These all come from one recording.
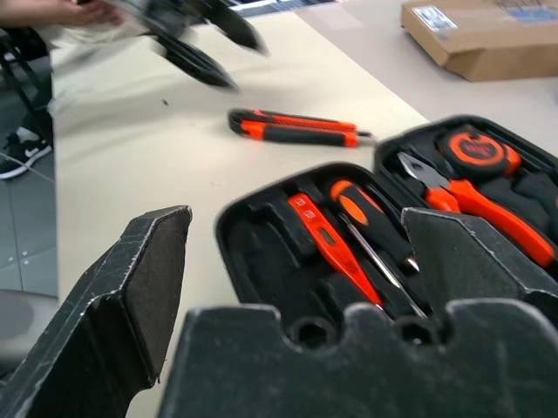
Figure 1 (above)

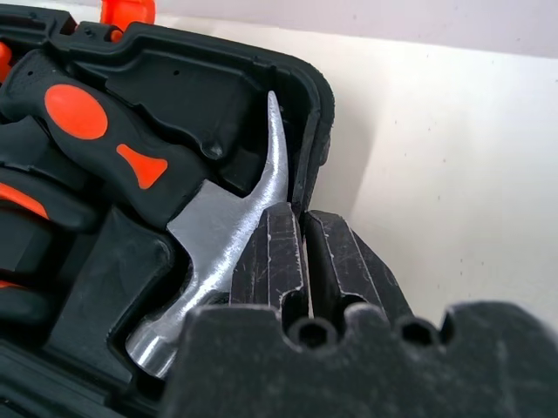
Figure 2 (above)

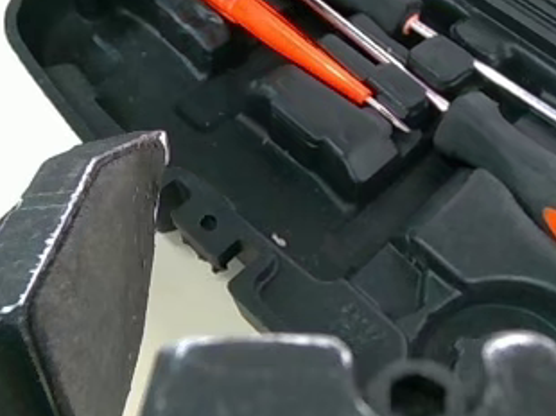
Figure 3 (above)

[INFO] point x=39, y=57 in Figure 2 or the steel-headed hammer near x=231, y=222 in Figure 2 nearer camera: The steel-headed hammer near x=231, y=222 in Figure 2.
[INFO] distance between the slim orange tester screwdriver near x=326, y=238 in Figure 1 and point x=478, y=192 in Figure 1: 13 cm.
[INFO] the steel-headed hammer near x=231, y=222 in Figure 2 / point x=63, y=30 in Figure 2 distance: 12 cm.
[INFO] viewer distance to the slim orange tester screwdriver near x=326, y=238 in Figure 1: 25 cm.
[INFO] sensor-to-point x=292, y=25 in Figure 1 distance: 51 cm.
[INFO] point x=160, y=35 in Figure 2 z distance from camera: 14 cm.
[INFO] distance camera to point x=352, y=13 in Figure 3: 26 cm.
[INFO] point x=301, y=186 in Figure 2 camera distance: 12 cm.
